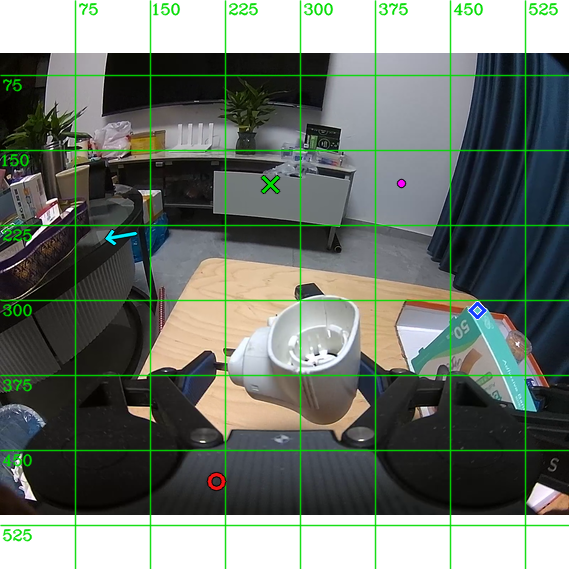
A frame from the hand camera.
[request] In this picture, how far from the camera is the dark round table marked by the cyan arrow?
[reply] 12.6 inches.
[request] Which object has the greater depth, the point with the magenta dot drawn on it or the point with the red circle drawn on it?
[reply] The point with the magenta dot drawn on it.
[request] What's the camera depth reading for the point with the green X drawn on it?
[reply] 36.0 inches.
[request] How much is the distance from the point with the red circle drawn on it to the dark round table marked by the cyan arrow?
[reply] 15.4 inches.
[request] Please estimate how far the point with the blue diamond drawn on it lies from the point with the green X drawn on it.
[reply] 34.7 inches.
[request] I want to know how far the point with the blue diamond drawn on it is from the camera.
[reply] 6.8 inches.
